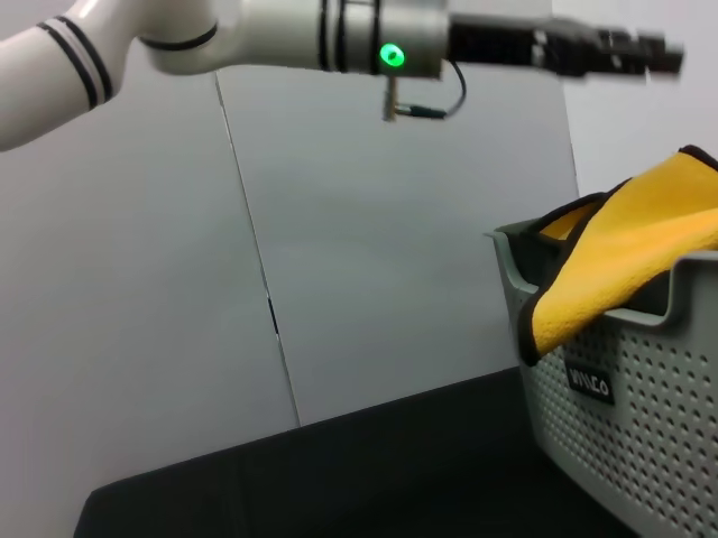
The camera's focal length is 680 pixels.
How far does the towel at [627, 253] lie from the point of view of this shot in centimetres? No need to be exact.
40
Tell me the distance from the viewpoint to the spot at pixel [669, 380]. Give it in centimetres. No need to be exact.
36
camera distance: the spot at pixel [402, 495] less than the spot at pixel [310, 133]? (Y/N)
Y
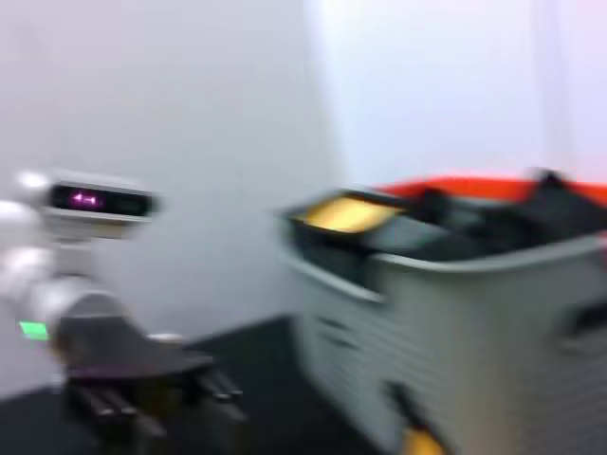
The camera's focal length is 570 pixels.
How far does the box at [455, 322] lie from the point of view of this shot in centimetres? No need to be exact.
37
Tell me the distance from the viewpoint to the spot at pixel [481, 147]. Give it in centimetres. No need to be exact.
68
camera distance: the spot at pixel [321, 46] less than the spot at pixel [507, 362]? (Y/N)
N
